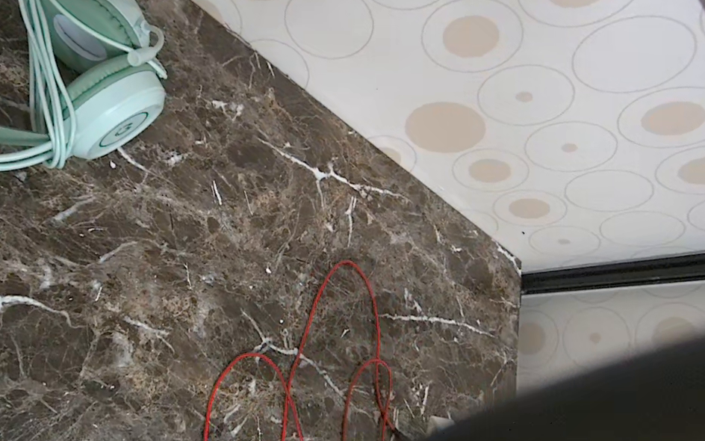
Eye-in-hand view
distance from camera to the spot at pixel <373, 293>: 27.4 inches
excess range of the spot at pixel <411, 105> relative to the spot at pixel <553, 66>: 3.6 inches
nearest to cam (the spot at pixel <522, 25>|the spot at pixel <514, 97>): The spot at pixel <522, 25>
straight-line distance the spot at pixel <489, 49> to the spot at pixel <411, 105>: 5.0 inches
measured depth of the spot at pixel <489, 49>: 23.2 inches
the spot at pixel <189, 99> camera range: 21.2 inches
